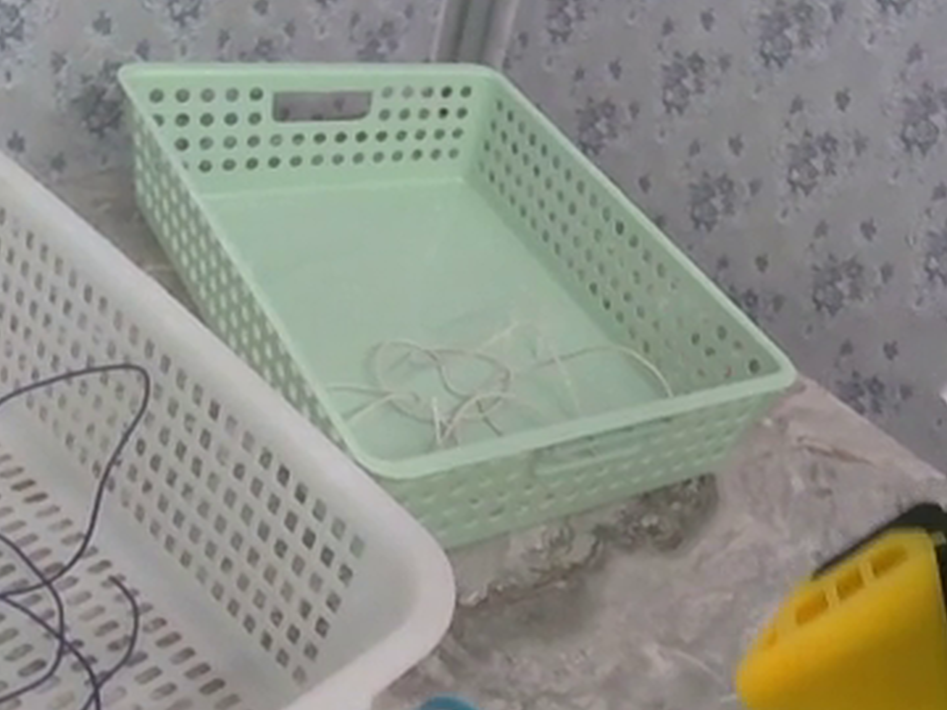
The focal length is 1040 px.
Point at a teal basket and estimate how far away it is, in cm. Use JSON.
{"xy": [353, 211], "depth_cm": 67.7}
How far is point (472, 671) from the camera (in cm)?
45.9
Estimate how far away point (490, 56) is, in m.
0.839
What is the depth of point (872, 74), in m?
0.664
